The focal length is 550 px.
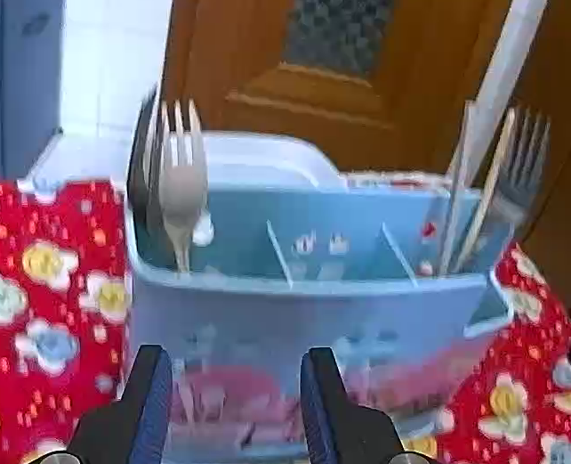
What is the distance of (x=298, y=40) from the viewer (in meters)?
1.378

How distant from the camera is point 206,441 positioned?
251mm

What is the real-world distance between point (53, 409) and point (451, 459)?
228 millimetres

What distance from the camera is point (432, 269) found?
0.302 metres

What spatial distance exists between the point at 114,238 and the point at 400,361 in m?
0.239

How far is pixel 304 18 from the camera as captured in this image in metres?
1.340

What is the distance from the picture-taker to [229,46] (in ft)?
4.483

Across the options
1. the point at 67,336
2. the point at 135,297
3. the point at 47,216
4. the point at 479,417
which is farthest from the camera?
the point at 47,216

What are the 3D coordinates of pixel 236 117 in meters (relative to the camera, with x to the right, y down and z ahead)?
(-0.134, -0.316, 1.489)

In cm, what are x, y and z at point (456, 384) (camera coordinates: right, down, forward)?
(9.7, 8.6, 29.2)

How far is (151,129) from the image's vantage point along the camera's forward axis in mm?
209

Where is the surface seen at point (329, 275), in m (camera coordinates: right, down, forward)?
(0.023, 0.023, 0.287)

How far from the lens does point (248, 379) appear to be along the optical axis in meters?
0.223

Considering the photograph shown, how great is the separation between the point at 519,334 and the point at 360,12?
3.694ft

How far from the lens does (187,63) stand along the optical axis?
1.388 meters

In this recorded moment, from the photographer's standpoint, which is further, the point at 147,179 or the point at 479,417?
the point at 479,417

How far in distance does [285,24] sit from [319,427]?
1.369m

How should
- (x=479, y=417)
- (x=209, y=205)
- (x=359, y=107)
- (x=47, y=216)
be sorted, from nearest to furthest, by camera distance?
(x=209, y=205), (x=479, y=417), (x=47, y=216), (x=359, y=107)

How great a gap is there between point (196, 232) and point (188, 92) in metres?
1.271

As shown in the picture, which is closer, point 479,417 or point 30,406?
point 30,406

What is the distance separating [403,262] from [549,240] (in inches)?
38.29

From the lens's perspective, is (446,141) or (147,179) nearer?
(147,179)

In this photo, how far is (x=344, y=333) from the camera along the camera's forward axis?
0.713 ft
